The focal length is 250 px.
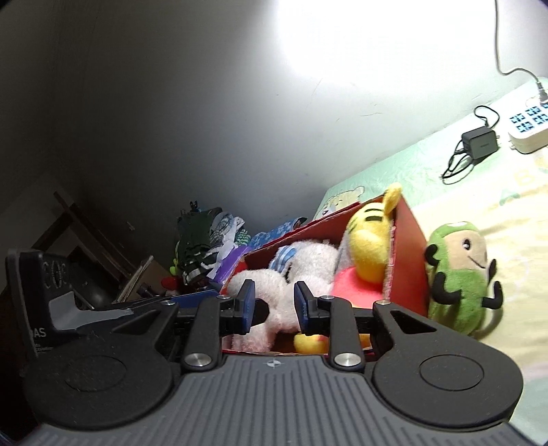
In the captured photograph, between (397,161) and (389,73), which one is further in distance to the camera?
(397,161)

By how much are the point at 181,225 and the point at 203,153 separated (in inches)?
17.98

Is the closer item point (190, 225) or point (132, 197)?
point (190, 225)

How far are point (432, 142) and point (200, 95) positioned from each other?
27.89 inches

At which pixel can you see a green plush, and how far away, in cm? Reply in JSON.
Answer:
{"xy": [459, 274], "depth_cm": 18.4}

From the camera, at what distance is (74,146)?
131.9 cm

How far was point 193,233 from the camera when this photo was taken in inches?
34.99

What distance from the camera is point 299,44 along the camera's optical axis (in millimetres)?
532

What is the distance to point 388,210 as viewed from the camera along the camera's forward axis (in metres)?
0.22

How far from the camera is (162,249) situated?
163.9 cm

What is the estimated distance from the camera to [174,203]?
1.22m

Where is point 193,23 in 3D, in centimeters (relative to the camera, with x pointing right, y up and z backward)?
(-24.4, 60.0, -56.7)

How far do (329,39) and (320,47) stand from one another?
0.110ft

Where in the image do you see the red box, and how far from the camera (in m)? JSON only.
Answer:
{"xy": [407, 240], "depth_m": 0.223}

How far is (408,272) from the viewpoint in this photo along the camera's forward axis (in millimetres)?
200

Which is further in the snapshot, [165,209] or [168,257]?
[168,257]

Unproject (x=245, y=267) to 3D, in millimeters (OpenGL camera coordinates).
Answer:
(-51, -80, -447)

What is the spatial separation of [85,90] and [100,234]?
5.099 feet

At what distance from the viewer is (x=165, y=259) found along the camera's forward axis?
173.1 cm
